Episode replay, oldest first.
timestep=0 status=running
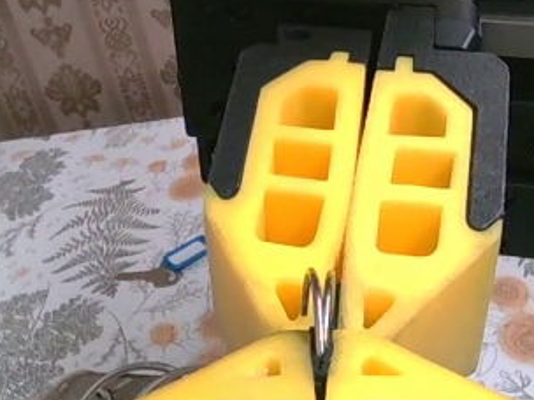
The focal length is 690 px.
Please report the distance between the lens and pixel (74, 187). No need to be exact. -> About 27 in
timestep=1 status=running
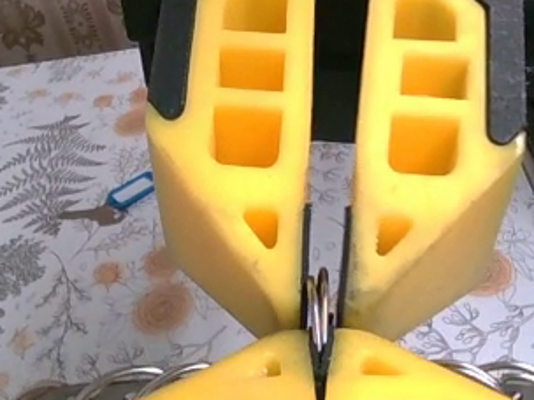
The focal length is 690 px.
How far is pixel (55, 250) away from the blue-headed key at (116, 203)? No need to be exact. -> About 2 in
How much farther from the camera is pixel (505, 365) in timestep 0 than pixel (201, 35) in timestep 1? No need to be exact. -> 12 in
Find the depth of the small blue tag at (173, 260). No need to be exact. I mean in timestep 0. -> About 22 in
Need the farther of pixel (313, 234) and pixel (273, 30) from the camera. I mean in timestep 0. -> Pixel (273, 30)
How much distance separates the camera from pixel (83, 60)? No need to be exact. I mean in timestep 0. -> About 31 in
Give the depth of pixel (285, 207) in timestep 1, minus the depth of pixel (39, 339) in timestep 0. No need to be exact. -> -17 in
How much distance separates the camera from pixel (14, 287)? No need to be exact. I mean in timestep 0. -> About 23 in
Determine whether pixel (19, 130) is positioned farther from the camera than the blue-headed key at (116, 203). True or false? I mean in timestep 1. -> True
